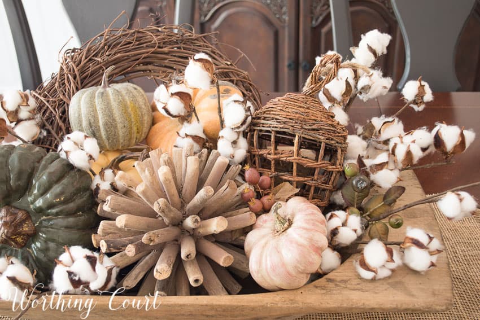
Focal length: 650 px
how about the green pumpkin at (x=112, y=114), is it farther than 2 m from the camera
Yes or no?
no
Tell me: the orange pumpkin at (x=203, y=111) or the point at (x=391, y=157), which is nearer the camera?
the point at (x=391, y=157)
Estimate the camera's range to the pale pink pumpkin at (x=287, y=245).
0.842 m
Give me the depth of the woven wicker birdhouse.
0.951 m
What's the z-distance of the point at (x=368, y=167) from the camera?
0.987 m
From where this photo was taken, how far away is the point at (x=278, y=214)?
0.870 m
